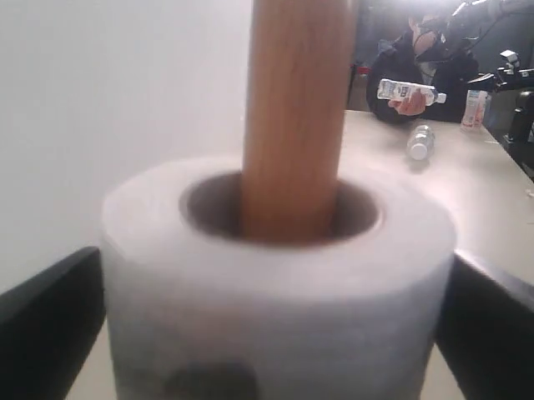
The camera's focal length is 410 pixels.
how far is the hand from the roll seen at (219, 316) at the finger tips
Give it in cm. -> Around 5.3 cm.
